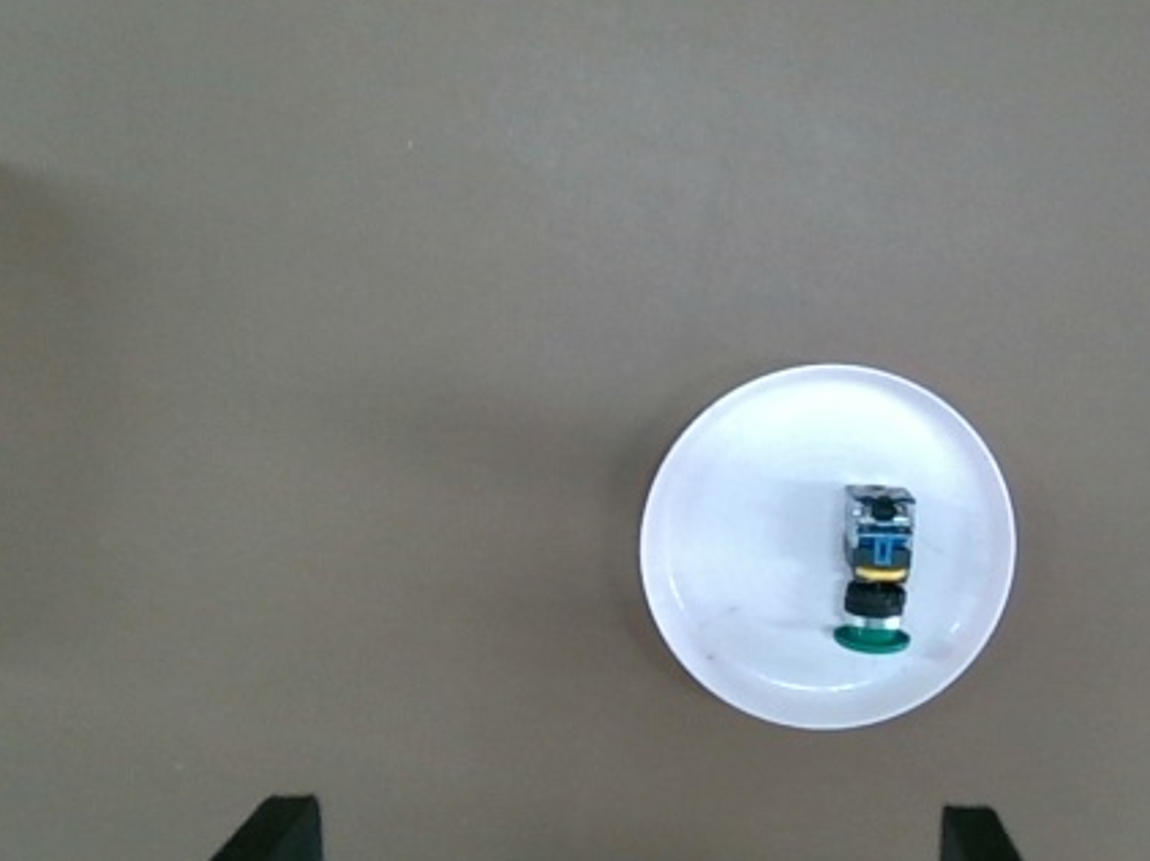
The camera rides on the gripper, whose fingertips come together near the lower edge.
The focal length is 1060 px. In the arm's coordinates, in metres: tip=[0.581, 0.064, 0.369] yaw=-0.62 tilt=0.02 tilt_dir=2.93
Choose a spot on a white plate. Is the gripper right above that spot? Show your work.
White plate: at (731, 497)
Going straight down, the gripper lands at: (691, 475)
Gap right in the picture ≈ 0.020 m
Gap up in the picture ≈ -0.012 m
Picture right, in the arm's axes = (cos(yaw), sin(yaw)) = (cos(-0.62), sin(-0.62)) = (0.814, -0.581)
Picture up, in the arm's axes = (-sin(yaw), cos(yaw)) = (0.581, 0.814)
Move = gap right · picture right + gap up · picture up = 0.020 · (0.814, -0.581) + (-0.012) · (0.581, 0.814) = (0.009, -0.021) m
Target = tip + move = (0.581, 0.064) + (0.009, -0.021) = (0.590, 0.043) m
Distance to move = √(0.009² + (-0.021)²) = 0.023 m
Lined up (within 0.02 m)? 0.023 ≥ 0.02, so no
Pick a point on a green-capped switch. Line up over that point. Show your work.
Green-capped switch: at (876, 565)
Going straight down, the gripper lands at: (691, 475)
Gap right in the picture ≈ 0.087 m
Gap up in the picture ≈ -0.040 m
Picture right, in the arm's axes = (cos(yaw), sin(yaw)) = (cos(-0.62), sin(-0.62)) = (0.814, -0.581)
Picture up, in the arm's axes = (-sin(yaw), cos(yaw)) = (0.581, 0.814)
Move = gap right · picture right + gap up · picture up = 0.087 · (0.814, -0.581) + (-0.040) · (0.581, 0.814) = (0.048, -0.083) m
Target = tip + move = (0.581, 0.064) + (0.048, -0.083) = (0.629, -0.019) m
Distance to move = √(0.048² + (-0.083)²) = 0.096 m
Already lined up (within 0.02 m)? 0.096 ≥ 0.02, so no
